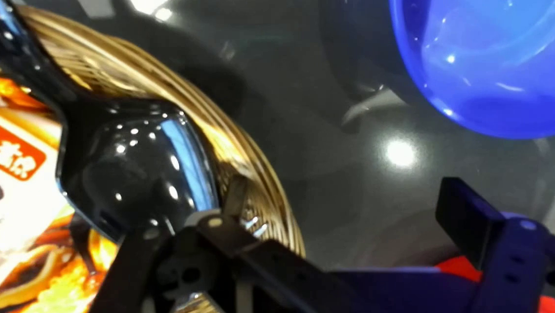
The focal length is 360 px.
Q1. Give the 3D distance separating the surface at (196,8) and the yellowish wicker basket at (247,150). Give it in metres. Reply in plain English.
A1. I'd say 0.078 m.

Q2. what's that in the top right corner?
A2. a shiny blue bowl

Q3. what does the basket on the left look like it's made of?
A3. it looks like it's made of woven wicker.

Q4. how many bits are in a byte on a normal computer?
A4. there are eight bits in a byte.

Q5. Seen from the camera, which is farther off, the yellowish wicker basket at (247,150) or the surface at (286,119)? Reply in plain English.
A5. The surface at (286,119) is the farther one.

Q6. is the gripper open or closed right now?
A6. it's open, with its two fingers spread apart.

